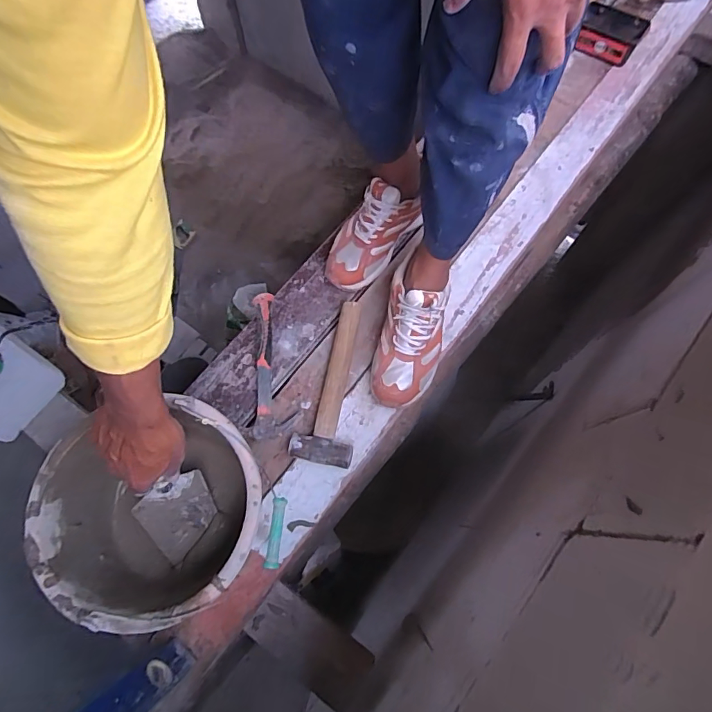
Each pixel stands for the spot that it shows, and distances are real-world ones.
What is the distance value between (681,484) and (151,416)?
48.6 cm

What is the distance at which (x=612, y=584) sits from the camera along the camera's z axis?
368 mm

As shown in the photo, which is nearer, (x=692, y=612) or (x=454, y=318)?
(x=692, y=612)

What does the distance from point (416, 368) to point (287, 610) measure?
1.474 feet

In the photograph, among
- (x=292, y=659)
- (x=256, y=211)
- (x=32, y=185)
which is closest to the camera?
(x=32, y=185)

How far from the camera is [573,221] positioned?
106.1cm

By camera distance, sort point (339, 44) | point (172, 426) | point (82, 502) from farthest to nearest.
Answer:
1. point (82, 502)
2. point (339, 44)
3. point (172, 426)

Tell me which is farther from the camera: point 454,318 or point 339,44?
point 454,318

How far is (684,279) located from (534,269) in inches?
10.77

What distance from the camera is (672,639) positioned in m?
0.28

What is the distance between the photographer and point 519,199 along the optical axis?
3.029 ft

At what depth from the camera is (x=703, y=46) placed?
1208 millimetres

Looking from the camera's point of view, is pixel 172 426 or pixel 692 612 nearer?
pixel 692 612

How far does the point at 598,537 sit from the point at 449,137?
18.18 inches

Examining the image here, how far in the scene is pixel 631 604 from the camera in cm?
32.9

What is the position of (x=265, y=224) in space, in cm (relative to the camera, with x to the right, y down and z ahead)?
(-46.0, -66.1, 228.2)

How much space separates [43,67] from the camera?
0.21 m

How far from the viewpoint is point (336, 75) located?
0.57 meters

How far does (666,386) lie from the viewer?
0.56 m

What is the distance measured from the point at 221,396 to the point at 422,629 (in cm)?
53.1

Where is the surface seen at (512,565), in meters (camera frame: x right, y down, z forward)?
(0.207, 0.280, 0.590)

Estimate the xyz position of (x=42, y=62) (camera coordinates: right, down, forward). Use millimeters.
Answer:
(-146, -136, 211)

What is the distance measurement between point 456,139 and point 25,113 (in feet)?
1.40
